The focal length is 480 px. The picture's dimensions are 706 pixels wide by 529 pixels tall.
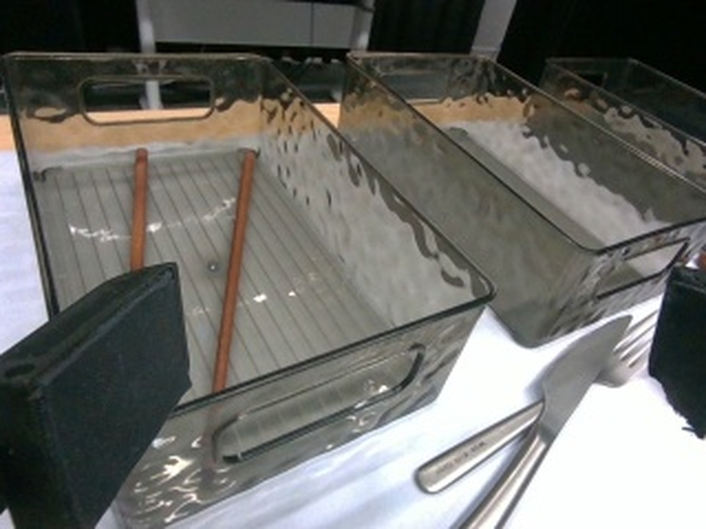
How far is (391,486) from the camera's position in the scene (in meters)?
0.203

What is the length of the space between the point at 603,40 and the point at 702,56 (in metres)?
0.276

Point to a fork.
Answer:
(640,344)

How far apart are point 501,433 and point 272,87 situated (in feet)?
0.884

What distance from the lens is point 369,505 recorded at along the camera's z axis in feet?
0.641

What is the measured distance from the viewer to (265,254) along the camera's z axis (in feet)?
0.983

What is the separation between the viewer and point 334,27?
177.6 cm

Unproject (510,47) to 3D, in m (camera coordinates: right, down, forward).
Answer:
(0.503, -0.692, 1.501)

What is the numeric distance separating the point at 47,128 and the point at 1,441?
0.316 meters

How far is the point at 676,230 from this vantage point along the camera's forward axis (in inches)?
10.43

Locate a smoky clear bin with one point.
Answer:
[369,320]

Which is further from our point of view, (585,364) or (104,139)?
(104,139)

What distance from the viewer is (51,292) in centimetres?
15.7

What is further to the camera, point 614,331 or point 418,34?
point 418,34

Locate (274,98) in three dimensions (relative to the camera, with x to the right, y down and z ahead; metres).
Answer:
(-0.055, -0.117, 0.341)

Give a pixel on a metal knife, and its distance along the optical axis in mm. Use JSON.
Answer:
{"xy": [559, 404], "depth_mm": 242}

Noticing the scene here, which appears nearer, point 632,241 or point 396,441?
point 396,441

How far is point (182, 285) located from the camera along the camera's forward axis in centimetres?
27.0

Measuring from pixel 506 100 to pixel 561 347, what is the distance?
0.835ft

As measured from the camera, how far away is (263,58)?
34.1 centimetres
